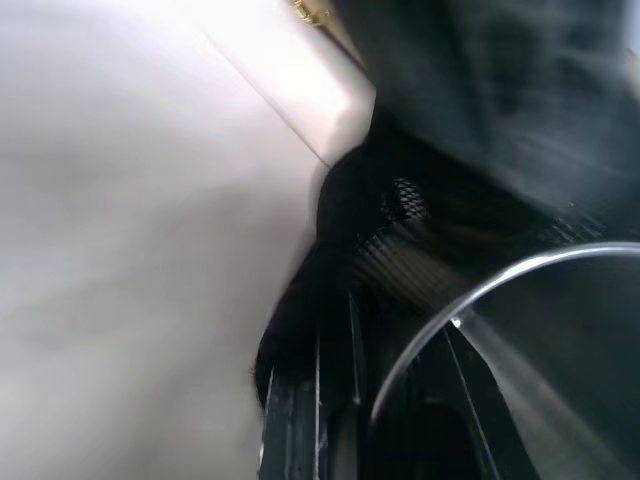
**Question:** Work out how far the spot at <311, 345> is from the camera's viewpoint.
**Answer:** 0.066 m

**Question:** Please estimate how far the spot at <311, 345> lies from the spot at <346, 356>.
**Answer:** 0.006 m

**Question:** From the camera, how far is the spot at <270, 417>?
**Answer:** 0.059 m

